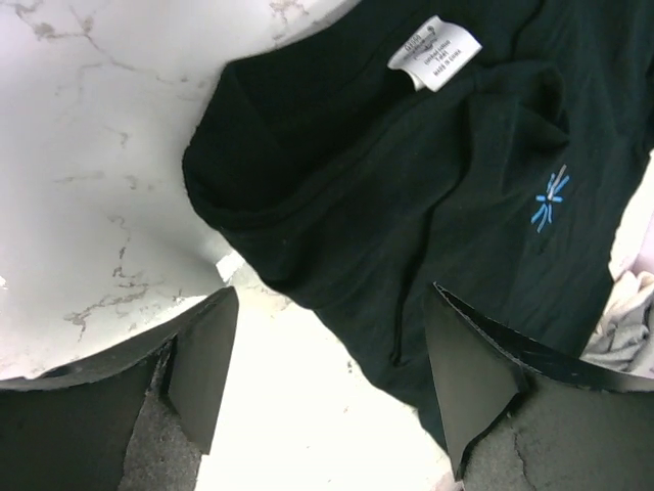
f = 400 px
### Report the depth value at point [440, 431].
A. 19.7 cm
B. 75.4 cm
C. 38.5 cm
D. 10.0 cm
C. 38.5 cm

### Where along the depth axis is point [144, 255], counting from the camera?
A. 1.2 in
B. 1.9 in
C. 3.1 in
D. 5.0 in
D. 5.0 in

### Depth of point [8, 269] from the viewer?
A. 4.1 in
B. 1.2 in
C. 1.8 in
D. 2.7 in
A. 4.1 in

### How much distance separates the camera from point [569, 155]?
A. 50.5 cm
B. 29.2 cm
B. 29.2 cm

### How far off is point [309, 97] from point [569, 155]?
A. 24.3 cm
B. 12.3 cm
A. 24.3 cm

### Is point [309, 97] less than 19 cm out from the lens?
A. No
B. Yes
B. Yes

